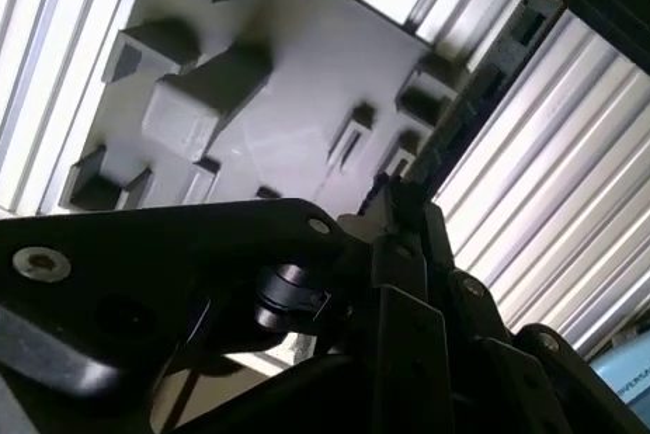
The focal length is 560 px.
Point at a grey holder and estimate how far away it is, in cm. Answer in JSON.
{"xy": [190, 108], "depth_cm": 22.9}
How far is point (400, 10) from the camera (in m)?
0.346
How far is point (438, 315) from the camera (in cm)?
9.8
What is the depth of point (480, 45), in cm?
35.5
